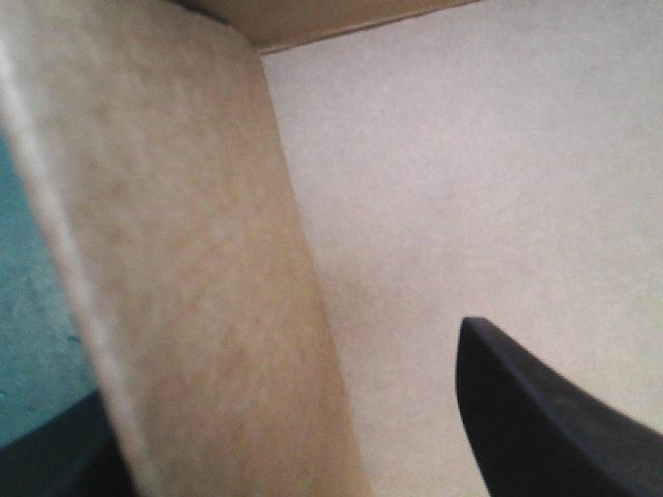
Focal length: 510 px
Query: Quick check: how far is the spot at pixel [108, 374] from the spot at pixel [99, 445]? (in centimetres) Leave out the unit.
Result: 1.6
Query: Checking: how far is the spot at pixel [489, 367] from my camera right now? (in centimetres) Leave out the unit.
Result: 9.9
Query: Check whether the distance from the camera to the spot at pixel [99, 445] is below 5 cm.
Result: No
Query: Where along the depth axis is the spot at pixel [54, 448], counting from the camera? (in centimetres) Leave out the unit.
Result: 6.9
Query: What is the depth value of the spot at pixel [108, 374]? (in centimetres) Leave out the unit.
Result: 6.2
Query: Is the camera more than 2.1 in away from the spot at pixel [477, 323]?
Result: Yes
